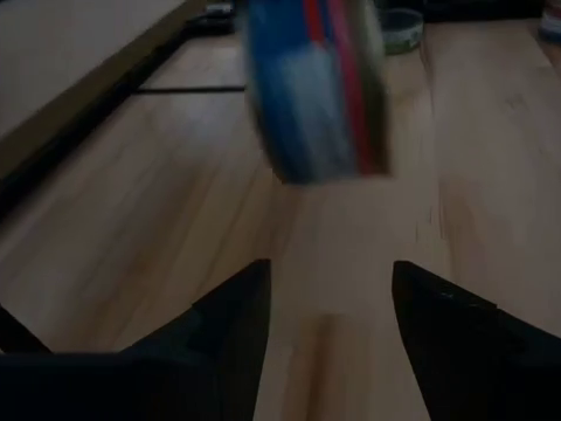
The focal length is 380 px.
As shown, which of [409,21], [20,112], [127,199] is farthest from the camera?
[409,21]

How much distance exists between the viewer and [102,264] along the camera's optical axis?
296mm

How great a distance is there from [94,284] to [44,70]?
151mm

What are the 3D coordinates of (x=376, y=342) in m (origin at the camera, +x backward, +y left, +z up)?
(-0.215, -0.056, -0.076)

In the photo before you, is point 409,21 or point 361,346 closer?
point 361,346

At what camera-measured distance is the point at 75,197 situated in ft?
1.200

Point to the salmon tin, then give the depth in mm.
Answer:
(314,87), 126 mm

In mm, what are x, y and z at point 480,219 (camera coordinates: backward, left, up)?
(-269, -147, -6)

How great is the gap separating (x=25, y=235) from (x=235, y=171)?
18.8 centimetres

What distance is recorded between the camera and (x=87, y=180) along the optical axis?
0.383m

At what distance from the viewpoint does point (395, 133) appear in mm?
364

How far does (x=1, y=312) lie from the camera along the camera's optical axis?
0.151 meters

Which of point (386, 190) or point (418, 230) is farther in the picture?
point (386, 190)

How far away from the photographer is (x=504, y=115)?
35.9 cm

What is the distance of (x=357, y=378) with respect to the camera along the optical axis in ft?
0.663

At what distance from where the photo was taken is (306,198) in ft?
1.033

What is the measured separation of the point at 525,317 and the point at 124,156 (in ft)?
1.254

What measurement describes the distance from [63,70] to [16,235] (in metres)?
0.206
